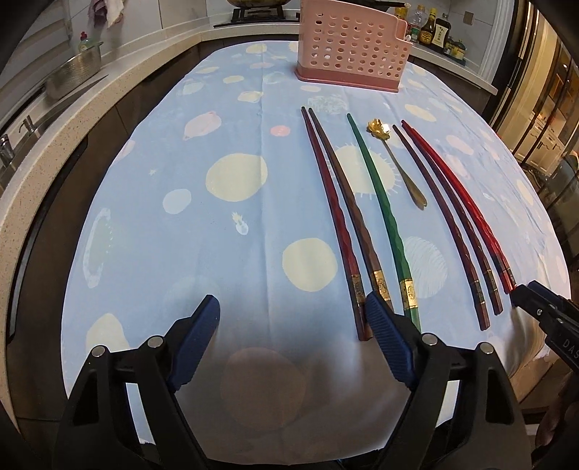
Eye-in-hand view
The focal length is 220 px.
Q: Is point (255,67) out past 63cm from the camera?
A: nope
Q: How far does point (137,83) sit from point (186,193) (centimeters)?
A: Around 36.7cm.
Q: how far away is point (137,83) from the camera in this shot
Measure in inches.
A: Around 11.2in.
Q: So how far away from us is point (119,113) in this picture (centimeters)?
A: Estimated at 27.4cm.
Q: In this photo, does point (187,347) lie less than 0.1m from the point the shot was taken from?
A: yep
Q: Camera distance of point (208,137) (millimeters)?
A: 198mm or so.
